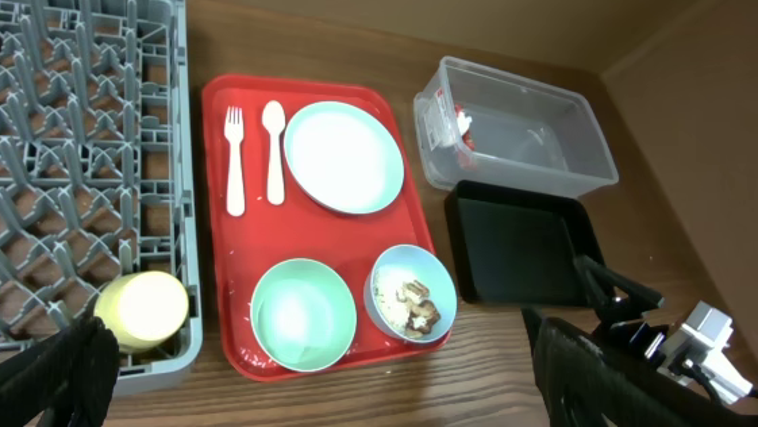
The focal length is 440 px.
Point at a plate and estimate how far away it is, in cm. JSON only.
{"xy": [345, 162], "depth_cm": 63.6}
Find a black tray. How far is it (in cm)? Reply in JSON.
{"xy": [522, 233], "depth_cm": 70.2}
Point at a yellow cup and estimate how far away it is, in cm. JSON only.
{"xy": [141, 307], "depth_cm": 35.7}
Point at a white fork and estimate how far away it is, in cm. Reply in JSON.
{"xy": [234, 127], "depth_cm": 59.1}
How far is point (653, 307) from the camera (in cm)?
40.6
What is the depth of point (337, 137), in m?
0.651
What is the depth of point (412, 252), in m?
0.563
